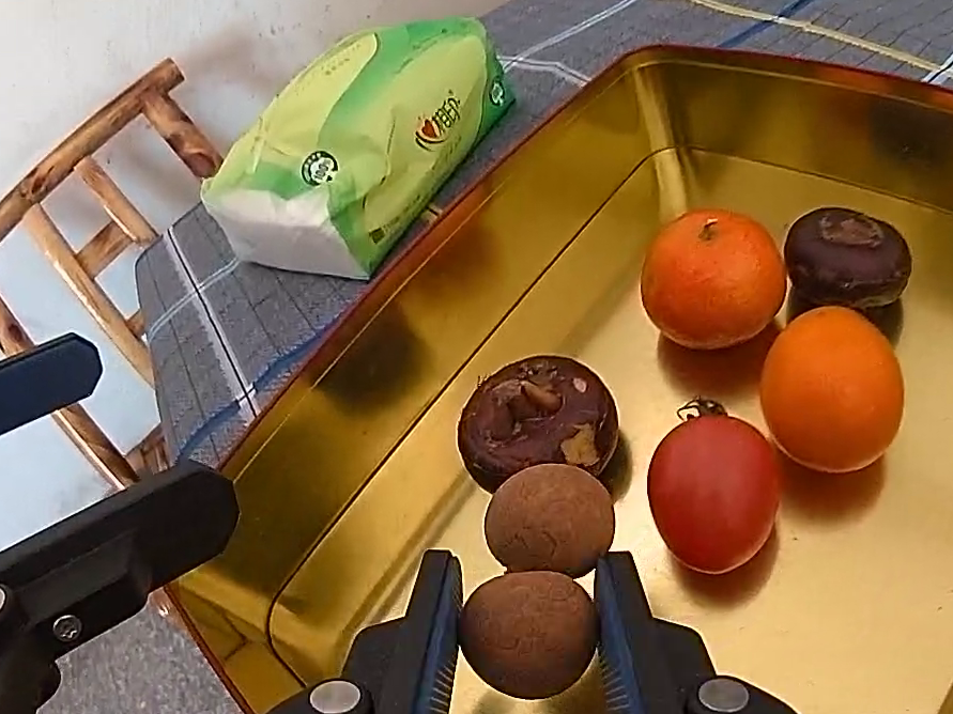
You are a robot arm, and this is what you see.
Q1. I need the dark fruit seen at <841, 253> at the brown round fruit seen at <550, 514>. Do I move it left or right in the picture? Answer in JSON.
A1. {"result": "left"}

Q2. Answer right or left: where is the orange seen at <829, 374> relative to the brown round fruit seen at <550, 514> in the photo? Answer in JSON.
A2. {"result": "right"}

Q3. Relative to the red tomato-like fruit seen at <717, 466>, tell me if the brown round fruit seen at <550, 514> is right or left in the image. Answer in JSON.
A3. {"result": "left"}

